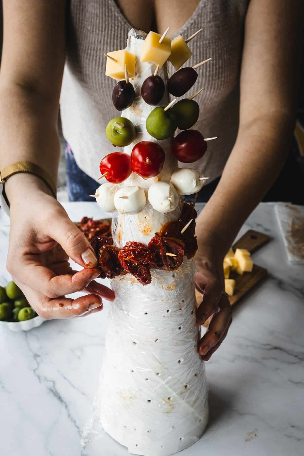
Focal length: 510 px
How far away from the viewer does the red cherry tomato at (147, 158) sit in cm? 34.9
Depth of the green olive at (161, 123) from the viewer in cm? 34.6
When you look at this photo, can you tell me which of the two, the yellow cheese cube at (155, 49) or the surface at (126, 355), is positioned farther away from the camera that took it? surface at (126, 355)
